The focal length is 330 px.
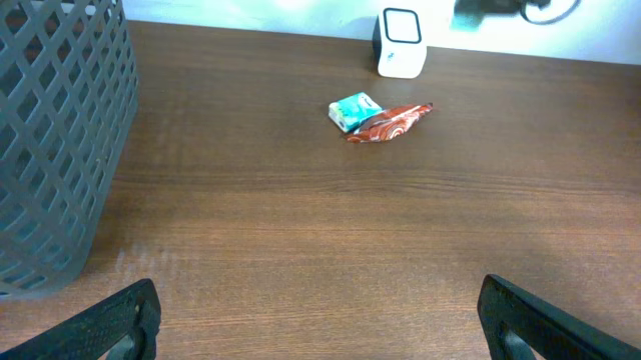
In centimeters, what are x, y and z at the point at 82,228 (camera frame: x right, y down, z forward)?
(-24.0, 4.8, 32.4)

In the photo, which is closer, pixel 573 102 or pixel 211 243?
pixel 211 243

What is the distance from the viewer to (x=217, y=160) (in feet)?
1.526

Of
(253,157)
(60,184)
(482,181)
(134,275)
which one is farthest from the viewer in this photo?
(482,181)

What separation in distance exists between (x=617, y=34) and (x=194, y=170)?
99.6 cm

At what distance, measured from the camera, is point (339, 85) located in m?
0.613

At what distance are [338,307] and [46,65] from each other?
1.140 ft

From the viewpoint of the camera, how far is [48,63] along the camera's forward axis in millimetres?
254

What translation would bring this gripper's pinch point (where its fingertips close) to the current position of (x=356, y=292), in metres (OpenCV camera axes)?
(0.041, 0.096, 0.281)

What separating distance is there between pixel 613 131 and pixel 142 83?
89.3cm

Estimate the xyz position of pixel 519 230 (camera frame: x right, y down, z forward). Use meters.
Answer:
(0.284, 0.072, 0.462)

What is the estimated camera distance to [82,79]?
304 mm

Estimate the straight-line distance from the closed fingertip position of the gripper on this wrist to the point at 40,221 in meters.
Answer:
0.277

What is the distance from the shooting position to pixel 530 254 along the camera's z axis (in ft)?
1.445

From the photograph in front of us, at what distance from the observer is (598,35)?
0.768 m

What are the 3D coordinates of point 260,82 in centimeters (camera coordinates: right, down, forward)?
(-10.9, -17.7, 58.5)

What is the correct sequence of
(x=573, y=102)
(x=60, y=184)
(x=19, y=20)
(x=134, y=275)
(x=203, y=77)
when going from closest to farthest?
(x=19, y=20)
(x=60, y=184)
(x=134, y=275)
(x=203, y=77)
(x=573, y=102)

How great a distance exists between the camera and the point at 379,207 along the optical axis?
0.454m

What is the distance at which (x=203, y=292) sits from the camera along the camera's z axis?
35.2cm

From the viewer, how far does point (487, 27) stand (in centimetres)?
73.2

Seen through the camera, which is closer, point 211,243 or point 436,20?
point 211,243

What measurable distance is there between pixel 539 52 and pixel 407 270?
0.724 m

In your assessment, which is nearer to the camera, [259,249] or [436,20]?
[259,249]

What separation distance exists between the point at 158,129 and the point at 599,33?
984 millimetres

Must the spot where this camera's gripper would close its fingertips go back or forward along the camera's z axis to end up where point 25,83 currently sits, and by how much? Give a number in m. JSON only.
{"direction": "forward", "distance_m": 0.134}

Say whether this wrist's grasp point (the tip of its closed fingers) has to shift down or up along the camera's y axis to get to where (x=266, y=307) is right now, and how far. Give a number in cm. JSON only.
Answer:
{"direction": "down", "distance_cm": 10.4}

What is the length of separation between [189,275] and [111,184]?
169mm
